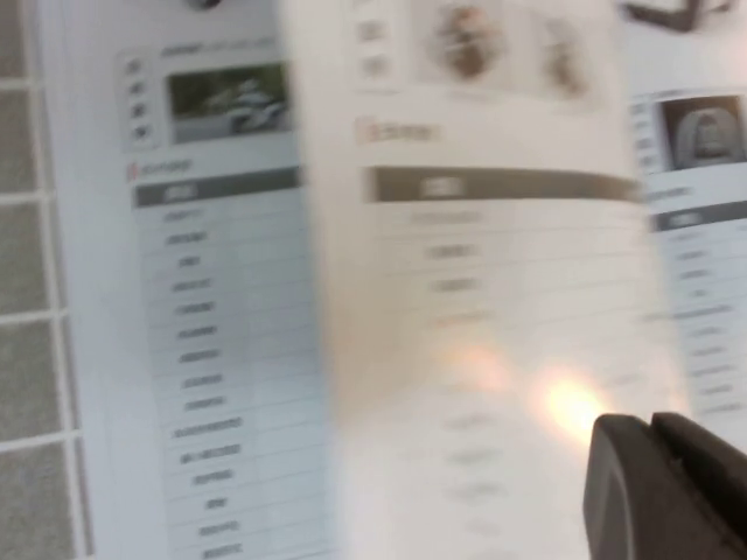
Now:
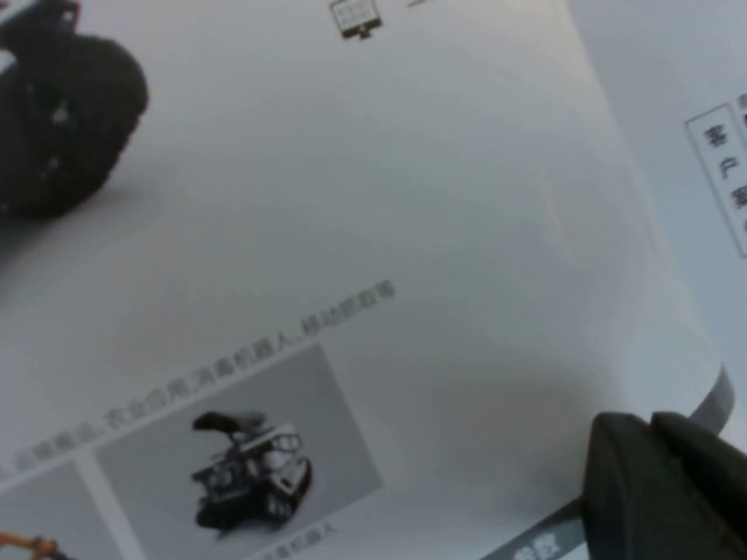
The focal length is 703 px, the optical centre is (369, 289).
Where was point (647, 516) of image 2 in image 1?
on the gripper
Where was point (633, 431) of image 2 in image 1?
on the gripper
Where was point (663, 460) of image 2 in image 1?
on the gripper
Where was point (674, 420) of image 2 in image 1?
on the gripper
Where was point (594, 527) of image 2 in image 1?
on the gripper
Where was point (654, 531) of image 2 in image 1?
on the gripper
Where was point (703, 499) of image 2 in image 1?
on the gripper
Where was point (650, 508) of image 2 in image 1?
on the gripper
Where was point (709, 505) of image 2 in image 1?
on the gripper
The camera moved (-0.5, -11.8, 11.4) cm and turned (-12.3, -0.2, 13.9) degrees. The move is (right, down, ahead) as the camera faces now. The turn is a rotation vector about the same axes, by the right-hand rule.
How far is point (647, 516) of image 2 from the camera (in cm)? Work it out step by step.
Same point in image 1: it moves with the camera, so can't triangulate
Depth by eye ≈ 8.0 cm
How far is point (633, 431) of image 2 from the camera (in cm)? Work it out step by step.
Same point in image 1: it moves with the camera, so can't triangulate
Depth by eye ≈ 10.2 cm
